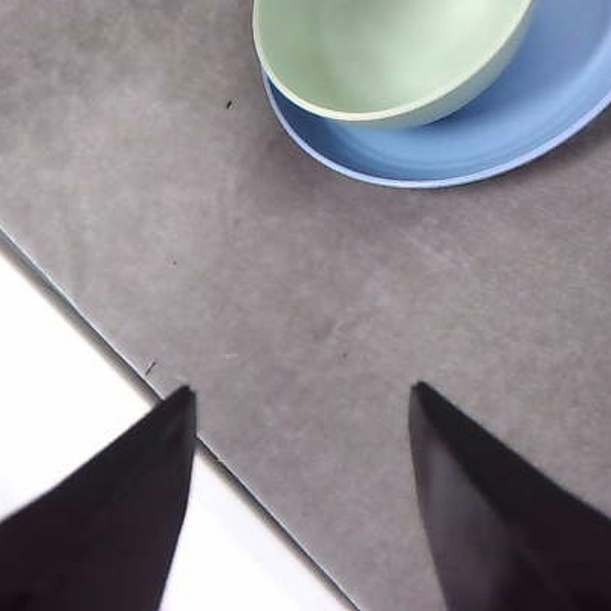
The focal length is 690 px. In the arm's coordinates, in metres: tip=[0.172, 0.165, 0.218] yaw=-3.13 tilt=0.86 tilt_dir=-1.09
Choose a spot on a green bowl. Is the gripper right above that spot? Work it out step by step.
Green bowl: pixel (394, 0)
Going straight down, the gripper lands at: (517, 470)
Gap right in the image ≈ -0.035 m
Gap up in the image ≈ 0.239 m
Image right, in the arm's axes = (cos(yaw), sin(yaw)) = (cos(-3.13), sin(-3.13)) = (-1.000, -0.012)
Image up, in the arm's axes = (-sin(yaw), cos(yaw)) = (0.012, -1.000)
Move = gap right × image right + gap up × image up = -0.035 × (-1.000, -0.012) + 0.239 × (0.012, -1.000) = (0.038, -0.239) m
New position = tip + move = (0.172, 0.165) + (0.038, -0.239) = (0.210, -0.074) m
Distance to move = √(0.038² + (-0.239)²) = 0.242 m
Lined up (within 0.02 m)? 0.242 ≥ 0.02, so no
